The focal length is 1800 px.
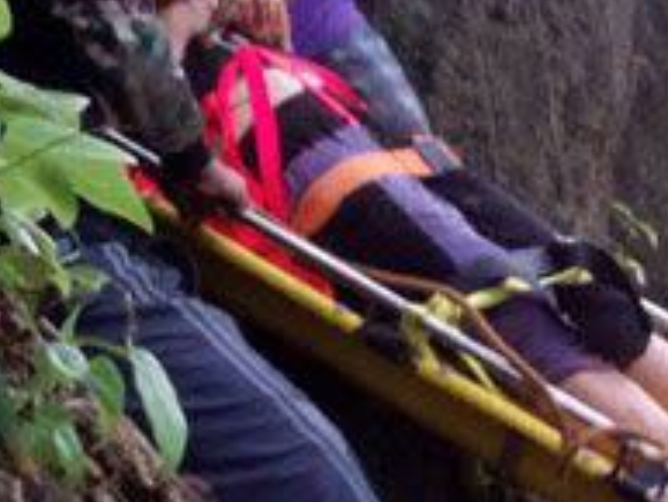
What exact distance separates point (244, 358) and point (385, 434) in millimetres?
975

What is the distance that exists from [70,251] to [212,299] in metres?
0.84

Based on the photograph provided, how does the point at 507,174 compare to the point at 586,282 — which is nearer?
the point at 586,282

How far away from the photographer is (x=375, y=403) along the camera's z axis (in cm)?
425

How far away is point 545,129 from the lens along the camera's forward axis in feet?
17.3

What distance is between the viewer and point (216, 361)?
10.8ft

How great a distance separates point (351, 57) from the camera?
449cm

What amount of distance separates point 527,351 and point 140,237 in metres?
0.83

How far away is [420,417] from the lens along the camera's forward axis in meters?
3.69

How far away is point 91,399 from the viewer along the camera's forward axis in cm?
231

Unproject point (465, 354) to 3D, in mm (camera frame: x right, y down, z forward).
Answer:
(254, 201, 3486)

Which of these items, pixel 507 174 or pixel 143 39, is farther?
pixel 507 174

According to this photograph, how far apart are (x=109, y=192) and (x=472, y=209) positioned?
1915 mm

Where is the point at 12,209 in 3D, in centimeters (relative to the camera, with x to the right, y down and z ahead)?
(-36, -5, 213)

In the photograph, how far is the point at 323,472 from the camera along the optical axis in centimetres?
325

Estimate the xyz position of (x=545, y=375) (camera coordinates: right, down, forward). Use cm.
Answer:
(44, 26, 375)

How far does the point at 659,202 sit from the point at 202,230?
260 cm

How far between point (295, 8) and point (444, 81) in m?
0.72

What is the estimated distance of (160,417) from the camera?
7.34 ft

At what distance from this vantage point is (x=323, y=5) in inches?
179
